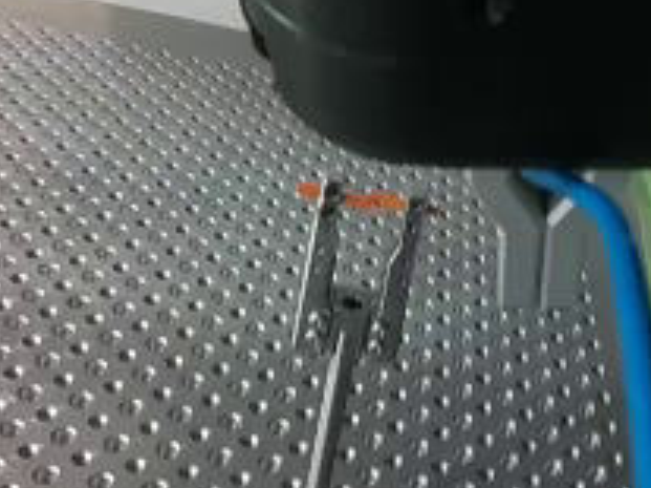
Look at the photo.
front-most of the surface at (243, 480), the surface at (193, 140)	The surface at (243, 480)
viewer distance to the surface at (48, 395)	41 cm
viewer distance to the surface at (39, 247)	49 cm
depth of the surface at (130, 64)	67 cm
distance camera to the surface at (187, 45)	71 cm
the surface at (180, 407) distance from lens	42 cm
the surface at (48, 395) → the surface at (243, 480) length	9 cm
